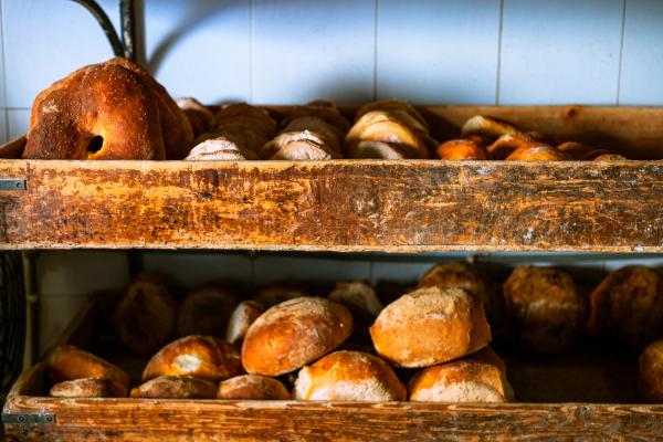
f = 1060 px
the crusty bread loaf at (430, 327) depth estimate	224 cm
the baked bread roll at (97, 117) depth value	214 cm
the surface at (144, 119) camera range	214 cm
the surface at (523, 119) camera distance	286 cm
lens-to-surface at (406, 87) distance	300 cm
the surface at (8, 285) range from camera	285 cm
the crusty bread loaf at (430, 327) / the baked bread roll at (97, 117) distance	81 cm
